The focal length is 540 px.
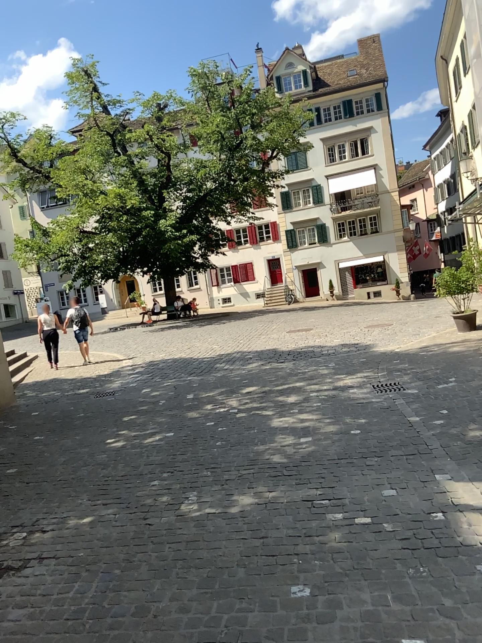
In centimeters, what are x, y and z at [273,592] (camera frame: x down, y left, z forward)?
(132, -15, 259)

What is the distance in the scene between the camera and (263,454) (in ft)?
15.4

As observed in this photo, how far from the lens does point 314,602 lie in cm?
247

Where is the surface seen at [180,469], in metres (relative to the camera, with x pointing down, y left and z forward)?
(1.28, 0.52, 4.55)

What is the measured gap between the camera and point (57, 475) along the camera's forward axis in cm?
476

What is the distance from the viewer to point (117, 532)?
3459mm

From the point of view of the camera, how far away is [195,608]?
8.36ft

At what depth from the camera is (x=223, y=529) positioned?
10.8 ft

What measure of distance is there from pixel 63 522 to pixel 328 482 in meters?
1.90

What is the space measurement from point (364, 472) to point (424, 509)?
2.50 feet

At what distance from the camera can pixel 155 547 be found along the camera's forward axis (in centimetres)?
318

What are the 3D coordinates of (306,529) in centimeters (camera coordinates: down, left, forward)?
(125, -38, 319)

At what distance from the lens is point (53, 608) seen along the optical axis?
2.69 meters

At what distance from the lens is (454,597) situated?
2.38 metres
